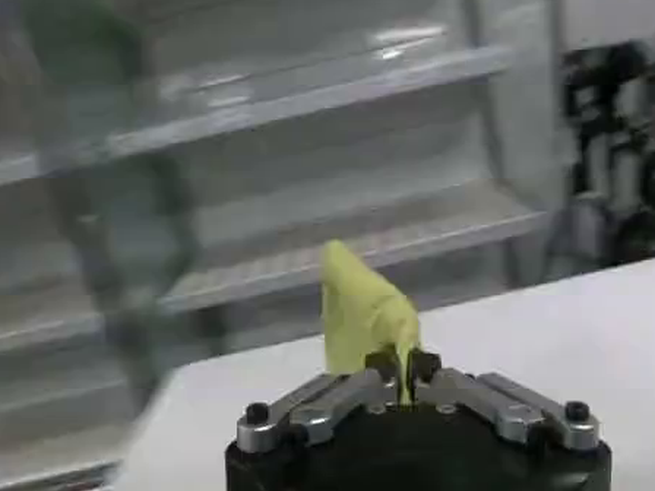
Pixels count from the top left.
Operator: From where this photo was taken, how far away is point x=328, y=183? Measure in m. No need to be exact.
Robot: 1.23 metres.
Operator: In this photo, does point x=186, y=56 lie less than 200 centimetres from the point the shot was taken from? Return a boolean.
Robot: True
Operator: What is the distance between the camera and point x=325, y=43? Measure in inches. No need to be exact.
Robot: 45 inches.
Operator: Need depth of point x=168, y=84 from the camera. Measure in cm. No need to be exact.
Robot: 113 centimetres.
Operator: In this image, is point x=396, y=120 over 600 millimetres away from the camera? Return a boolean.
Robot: True
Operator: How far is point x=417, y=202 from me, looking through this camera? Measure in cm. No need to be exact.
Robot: 125 centimetres.
